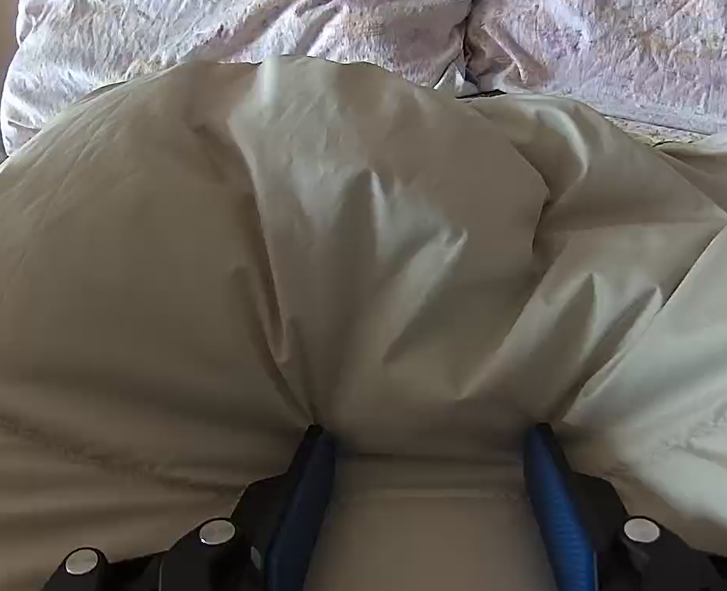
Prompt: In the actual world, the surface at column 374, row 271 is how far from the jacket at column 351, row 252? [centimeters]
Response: Taking depth into account, the surface at column 374, row 271 and the jacket at column 351, row 252 are 0.6 cm apart.

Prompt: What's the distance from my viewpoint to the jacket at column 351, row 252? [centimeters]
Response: Seen from the camera, the jacket at column 351, row 252 lies at a depth of 10.3 cm.

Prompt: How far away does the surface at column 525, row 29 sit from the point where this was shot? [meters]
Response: The camera is separated from the surface at column 525, row 29 by 0.337 m.

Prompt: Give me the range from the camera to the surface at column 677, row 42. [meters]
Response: The surface at column 677, row 42 has a depth from the camera of 0.290 m.

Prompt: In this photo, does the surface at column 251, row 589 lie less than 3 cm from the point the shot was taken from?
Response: No.

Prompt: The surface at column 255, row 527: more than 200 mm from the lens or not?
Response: No.

